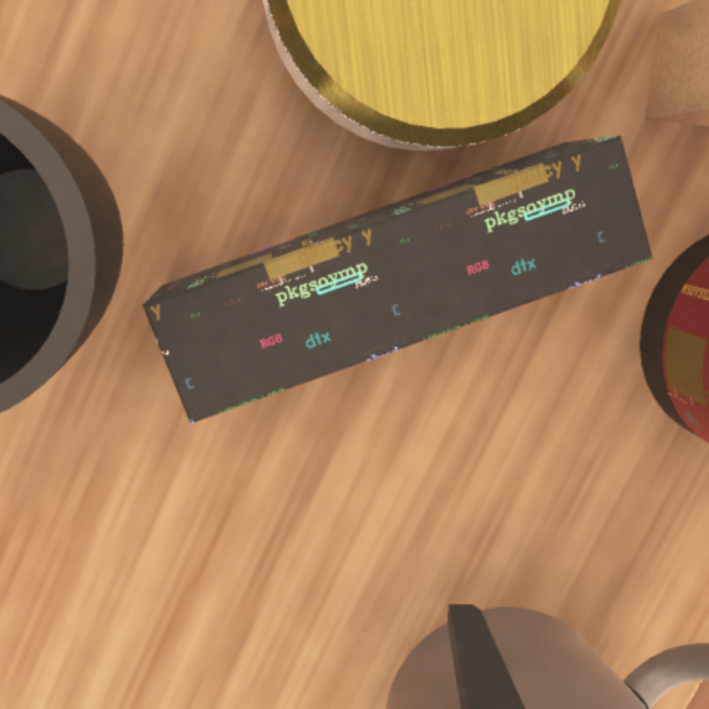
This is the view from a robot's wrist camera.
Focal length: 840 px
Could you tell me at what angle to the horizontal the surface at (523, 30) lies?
0 deg

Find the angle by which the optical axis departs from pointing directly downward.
13 deg

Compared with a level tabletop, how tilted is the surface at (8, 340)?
80 deg

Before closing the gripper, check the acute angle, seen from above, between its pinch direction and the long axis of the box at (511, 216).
20 deg

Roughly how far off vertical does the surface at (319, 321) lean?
90 deg

